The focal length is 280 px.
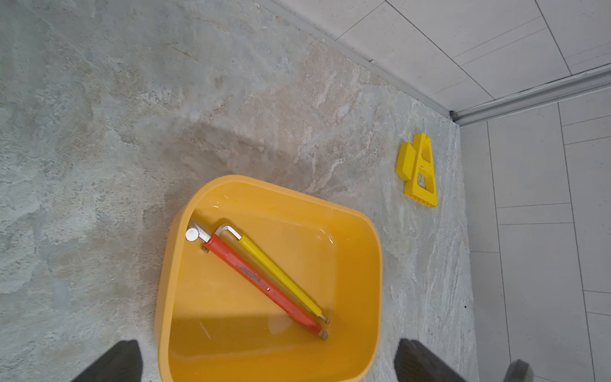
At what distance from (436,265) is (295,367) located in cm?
39.9

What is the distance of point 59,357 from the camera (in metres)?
0.173

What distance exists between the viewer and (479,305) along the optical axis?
2.353 feet

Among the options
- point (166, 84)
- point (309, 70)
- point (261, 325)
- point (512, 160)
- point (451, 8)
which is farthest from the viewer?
point (512, 160)

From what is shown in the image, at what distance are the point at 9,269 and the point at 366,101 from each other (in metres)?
0.476

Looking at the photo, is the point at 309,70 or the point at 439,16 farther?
the point at 439,16

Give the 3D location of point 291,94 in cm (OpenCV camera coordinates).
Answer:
(-2.1, -11.7, 36.0)

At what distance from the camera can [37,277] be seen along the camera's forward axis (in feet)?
0.554

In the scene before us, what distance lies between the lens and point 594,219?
2.021ft

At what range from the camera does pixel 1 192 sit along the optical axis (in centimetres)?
16.0

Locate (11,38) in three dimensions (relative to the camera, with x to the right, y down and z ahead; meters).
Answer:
(-0.211, -0.103, 0.172)

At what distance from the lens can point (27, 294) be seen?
0.539 feet

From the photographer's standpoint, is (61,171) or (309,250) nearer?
(61,171)

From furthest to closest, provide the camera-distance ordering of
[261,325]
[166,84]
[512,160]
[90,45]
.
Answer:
[512,160] > [261,325] > [166,84] > [90,45]

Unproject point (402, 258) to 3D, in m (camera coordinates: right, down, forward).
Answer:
(0.161, 0.109, 0.500)

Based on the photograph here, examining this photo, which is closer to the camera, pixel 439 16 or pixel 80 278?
pixel 80 278

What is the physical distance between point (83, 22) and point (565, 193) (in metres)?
0.845

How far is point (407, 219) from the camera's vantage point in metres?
0.526

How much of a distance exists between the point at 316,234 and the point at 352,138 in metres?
0.165

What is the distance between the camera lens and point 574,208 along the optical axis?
2.082ft

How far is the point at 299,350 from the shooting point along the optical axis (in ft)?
1.038

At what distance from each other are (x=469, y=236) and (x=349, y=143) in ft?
1.599

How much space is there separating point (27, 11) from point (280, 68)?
24.5 cm
